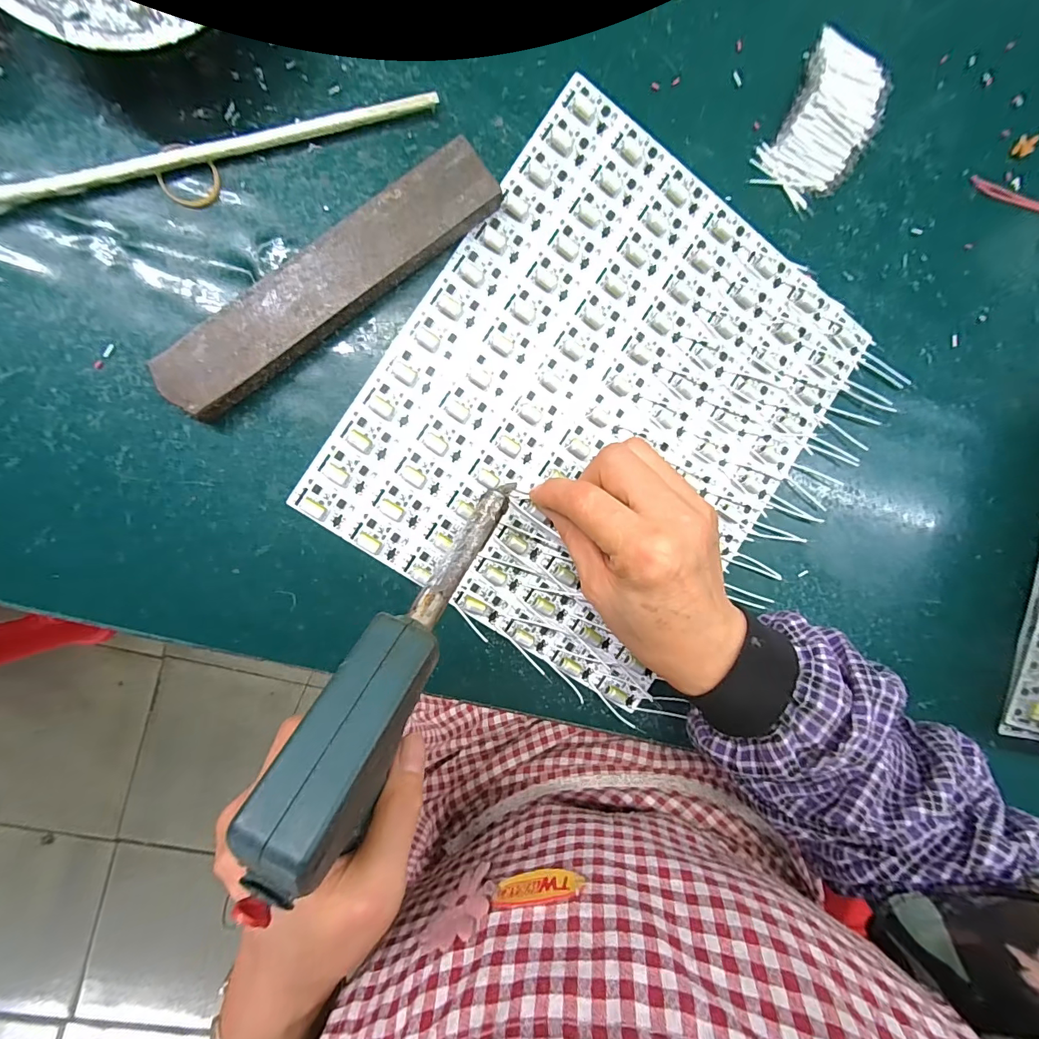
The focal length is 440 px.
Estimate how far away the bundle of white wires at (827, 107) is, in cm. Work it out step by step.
Edge pixels: (869, 53), (788, 199)
Real span ≈ 10.1 cm
Span in the image = √((869 − 788)² + (199 − 53)²) = 167 px
Distance from the camera = focal length × real span ÷ span in the image = 440 × 10.1 ÷ 167 = 26.6 cm
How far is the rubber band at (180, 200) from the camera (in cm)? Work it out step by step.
Edge pixels: (162, 151), (221, 181)
Real span ≈ 3.3 cm
Span in the image = √((221 − 162)² + (181 − 151)²) = 66 px
Distance from the camera = focal length × real span ÷ span in the image = 440 × 3.3 ÷ 66 = 22.0 cm
